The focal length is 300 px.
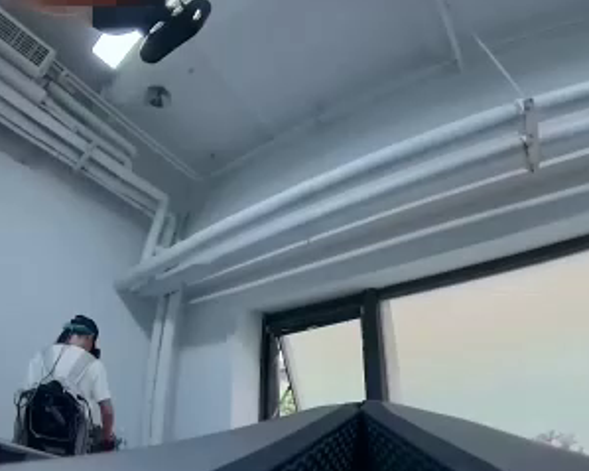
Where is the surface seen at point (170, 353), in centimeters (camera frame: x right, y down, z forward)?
(-99.8, 89.6, 224.3)

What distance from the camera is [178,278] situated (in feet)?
7.477

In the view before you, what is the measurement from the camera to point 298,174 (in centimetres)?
222.8

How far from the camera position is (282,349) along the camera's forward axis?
2.250 metres

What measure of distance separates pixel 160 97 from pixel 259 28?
815mm

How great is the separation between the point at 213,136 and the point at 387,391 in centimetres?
248.8

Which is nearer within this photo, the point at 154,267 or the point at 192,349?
the point at 154,267

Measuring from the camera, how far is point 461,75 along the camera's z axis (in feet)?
5.514

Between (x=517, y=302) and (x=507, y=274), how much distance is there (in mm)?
174

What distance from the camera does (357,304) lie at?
1869 millimetres

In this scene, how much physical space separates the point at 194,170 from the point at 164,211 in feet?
2.025

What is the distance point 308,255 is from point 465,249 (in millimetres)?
979

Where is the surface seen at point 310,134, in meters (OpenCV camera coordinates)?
(0.109, -0.808, 2.377)

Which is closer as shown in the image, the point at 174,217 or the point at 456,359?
the point at 456,359

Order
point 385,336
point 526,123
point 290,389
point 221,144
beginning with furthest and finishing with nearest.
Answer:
point 221,144 > point 290,389 > point 385,336 > point 526,123

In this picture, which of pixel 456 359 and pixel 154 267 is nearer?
pixel 456 359

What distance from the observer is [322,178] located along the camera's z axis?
53.12 inches

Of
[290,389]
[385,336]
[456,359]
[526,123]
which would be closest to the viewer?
[526,123]

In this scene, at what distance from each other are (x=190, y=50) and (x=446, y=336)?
2.594 m

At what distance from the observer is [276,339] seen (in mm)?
2227

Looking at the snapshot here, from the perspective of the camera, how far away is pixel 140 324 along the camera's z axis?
2609mm

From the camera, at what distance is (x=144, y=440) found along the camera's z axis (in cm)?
195.6

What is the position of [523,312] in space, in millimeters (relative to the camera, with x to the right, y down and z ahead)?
(1194, 402, 1249)
